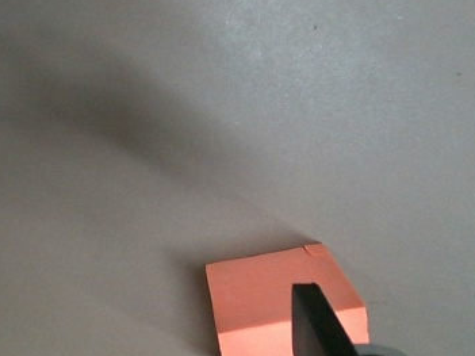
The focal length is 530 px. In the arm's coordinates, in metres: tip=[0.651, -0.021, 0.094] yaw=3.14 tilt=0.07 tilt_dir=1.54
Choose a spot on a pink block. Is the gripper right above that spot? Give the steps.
Pink block: at (249, 288)
Going straight down, the gripper lands at: (149, 185)
Offset right in the image ~ 0.046 m
Offset up in the image ~ -0.040 m
Image right, in the arm's axes = (cos(yaw), sin(yaw)) = (cos(3.14), sin(3.14)) = (-1.000, 0.002)
Image up, in the arm's axes = (-sin(yaw), cos(yaw)) = (-0.002, -1.000)
Move = offset right * image right + offset up * image up = 0.046 * (-1.000, 0.002) + (-0.040) * (-0.002, -1.000) = (-0.046, 0.040) m
Goal = tip + move = (0.651, -0.021) + (-0.046, 0.040) = (0.605, 0.019) m
Distance to move = sqrt((-0.046)**2 + 0.040**2) = 0.061 m
Lined up (within 0.02 m)? 0.061 >= 0.02, so no
